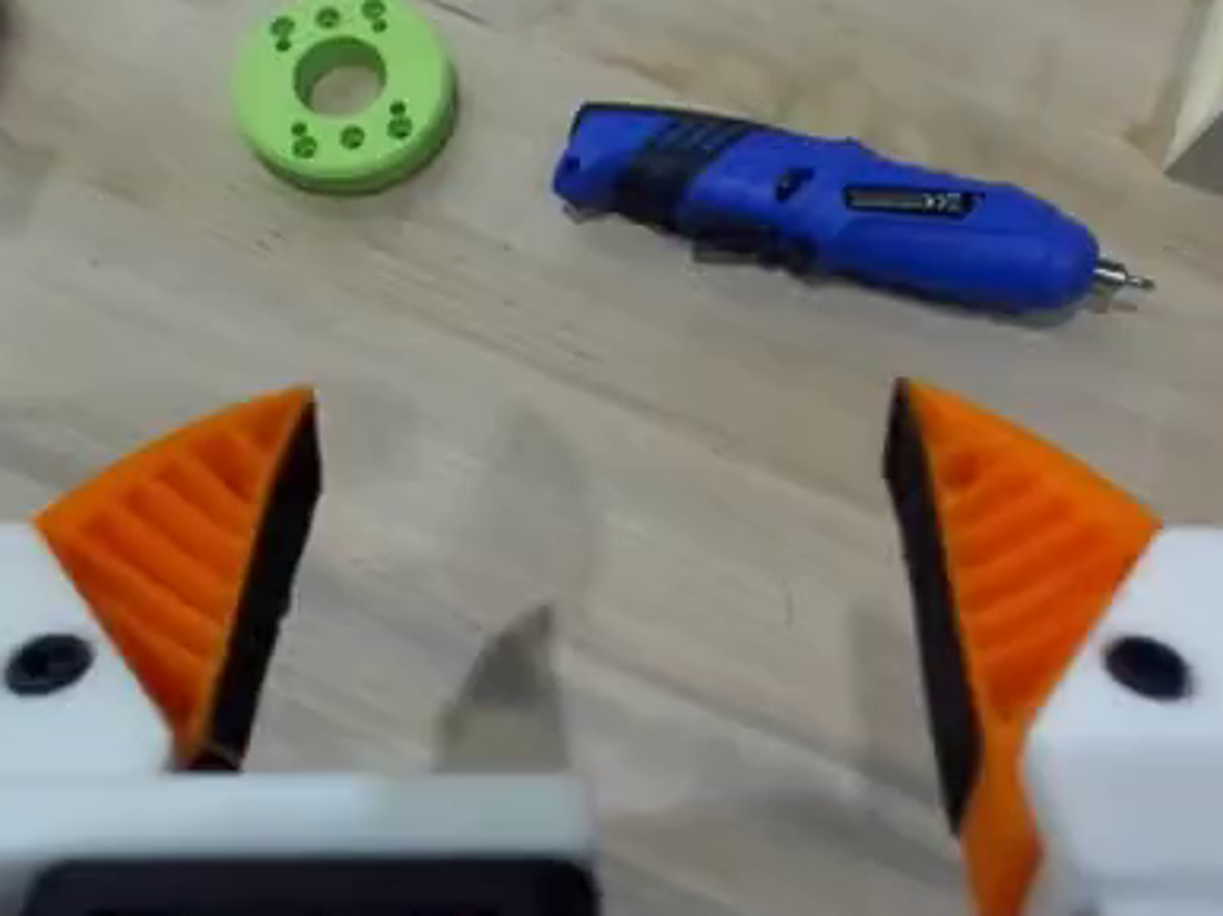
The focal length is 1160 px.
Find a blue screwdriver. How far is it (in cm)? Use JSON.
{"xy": [777, 194], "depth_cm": 43.2}
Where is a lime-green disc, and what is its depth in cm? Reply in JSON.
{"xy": [353, 153], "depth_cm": 45.9}
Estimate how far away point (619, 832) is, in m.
0.397
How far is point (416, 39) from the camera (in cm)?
47.6
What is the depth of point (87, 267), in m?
0.467
